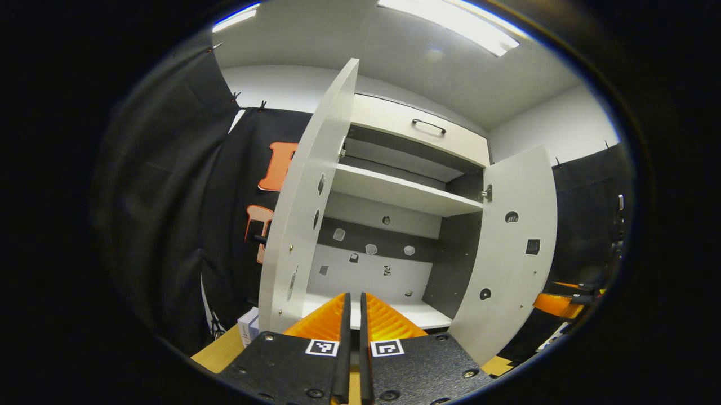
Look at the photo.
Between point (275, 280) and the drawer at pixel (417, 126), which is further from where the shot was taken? The drawer at pixel (417, 126).
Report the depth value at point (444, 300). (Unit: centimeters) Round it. 51 cm.
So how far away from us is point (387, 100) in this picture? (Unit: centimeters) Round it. 49 cm.
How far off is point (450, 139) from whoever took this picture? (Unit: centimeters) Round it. 48 cm.
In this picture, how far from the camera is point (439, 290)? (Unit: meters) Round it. 0.57 m.
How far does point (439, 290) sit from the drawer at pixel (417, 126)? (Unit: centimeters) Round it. 66 cm.
